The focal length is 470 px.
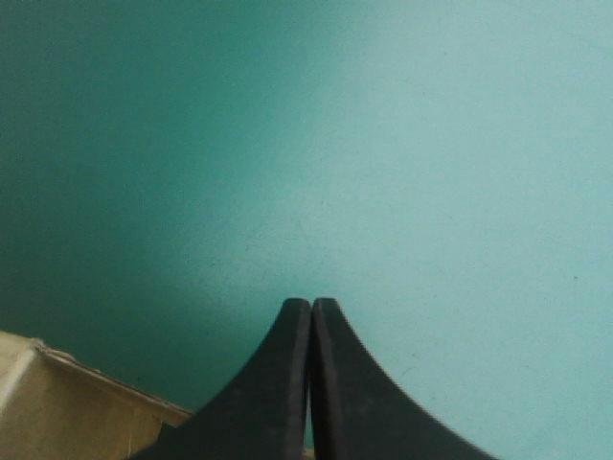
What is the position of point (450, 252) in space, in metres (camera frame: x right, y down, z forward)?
(0.093, 0.029, 0.304)

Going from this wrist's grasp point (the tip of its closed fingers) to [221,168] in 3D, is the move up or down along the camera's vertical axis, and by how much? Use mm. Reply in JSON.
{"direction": "up", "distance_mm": 58}

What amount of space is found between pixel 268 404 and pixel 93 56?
318 millimetres

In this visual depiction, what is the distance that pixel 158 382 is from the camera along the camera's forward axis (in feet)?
0.939

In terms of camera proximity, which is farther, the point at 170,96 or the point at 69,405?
the point at 170,96

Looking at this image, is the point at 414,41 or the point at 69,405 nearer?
the point at 69,405

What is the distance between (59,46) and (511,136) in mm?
312

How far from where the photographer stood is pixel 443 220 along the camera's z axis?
1.011 ft

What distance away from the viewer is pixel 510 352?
11.57 inches

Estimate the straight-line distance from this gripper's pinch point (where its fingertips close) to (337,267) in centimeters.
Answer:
18.1

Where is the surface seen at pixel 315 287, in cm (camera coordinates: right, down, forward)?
(0.6, 5.1, 30.0)

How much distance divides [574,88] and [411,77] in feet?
0.362

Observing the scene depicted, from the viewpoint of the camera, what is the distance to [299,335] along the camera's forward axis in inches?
3.83

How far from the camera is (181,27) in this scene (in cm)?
33.2

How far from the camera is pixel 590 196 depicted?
0.311m

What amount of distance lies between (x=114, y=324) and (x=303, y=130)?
0.171 metres

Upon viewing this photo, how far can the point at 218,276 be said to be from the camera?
300mm

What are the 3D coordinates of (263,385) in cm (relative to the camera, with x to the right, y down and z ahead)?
(-0.7, 3.0, 7.9)

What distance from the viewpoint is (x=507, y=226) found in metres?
0.307

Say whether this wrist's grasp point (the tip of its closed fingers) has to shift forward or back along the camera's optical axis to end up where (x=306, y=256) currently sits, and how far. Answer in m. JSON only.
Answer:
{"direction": "forward", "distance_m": 0.181}

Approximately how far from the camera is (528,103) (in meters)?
0.323

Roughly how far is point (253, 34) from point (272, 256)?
6.16 inches

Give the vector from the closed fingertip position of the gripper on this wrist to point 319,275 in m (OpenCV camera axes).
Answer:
(0.007, 0.011, 0.179)

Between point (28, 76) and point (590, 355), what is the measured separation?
40.5cm

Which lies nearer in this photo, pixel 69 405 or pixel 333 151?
pixel 69 405
